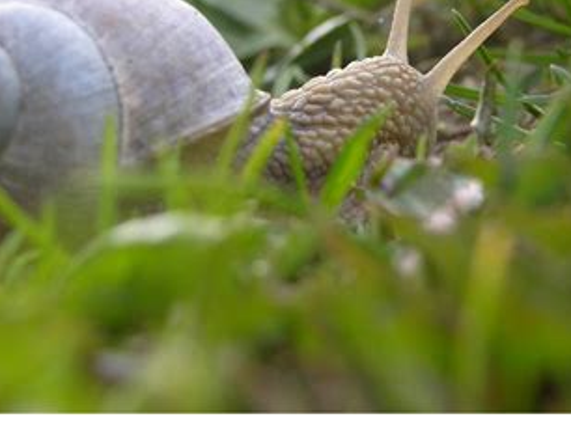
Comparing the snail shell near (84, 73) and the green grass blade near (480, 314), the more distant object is the snail shell.
